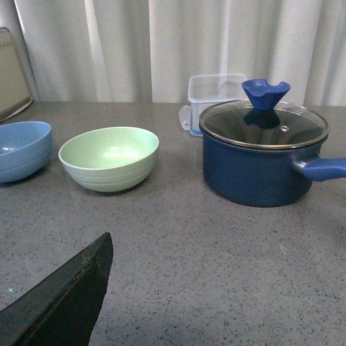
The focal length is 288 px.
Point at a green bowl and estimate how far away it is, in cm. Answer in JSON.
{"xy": [109, 159], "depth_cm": 45.3}
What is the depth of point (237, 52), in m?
0.682
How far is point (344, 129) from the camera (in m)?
0.600
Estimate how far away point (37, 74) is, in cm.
73.0
